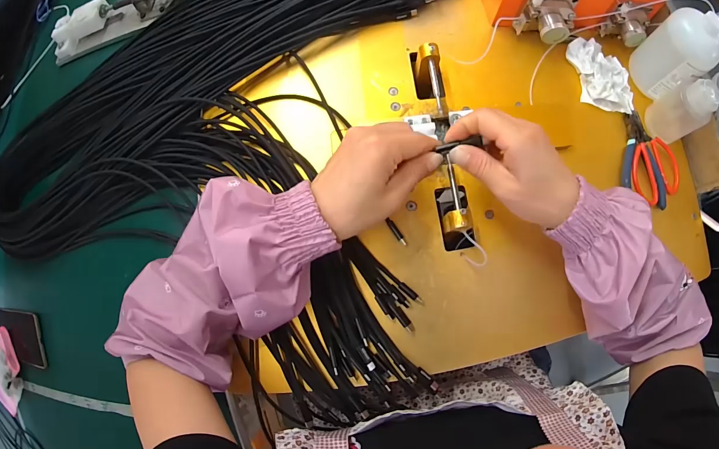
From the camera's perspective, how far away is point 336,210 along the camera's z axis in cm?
24.9

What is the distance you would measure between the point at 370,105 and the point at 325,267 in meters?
0.164

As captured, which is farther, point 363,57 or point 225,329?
point 363,57

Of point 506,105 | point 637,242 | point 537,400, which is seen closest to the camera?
point 637,242

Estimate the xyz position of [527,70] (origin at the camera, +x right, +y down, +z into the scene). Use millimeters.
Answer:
(181, -169, 340)

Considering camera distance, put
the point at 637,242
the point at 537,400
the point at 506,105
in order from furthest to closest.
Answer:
the point at 506,105 > the point at 537,400 > the point at 637,242

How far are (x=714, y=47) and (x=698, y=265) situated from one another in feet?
0.888

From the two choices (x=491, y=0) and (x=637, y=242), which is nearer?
(x=637, y=242)

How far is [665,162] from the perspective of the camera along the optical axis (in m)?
0.309

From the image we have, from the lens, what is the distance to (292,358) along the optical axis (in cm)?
31.3

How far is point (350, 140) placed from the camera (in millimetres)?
248

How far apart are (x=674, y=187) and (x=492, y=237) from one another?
0.812ft

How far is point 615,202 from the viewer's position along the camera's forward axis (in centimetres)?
23.1

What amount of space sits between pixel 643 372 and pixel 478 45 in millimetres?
387

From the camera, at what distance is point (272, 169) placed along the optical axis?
13.06 inches

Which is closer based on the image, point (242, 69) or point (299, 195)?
point (299, 195)

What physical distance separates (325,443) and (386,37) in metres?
0.394

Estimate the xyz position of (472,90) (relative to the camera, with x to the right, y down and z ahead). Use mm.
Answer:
(115, -140, 345)

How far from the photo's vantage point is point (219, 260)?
0.237 meters

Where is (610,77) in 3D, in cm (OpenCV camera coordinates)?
(29.0, -17.0, 32.5)

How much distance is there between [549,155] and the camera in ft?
0.735

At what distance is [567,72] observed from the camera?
1.118 feet

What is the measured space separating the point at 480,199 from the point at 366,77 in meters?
0.172
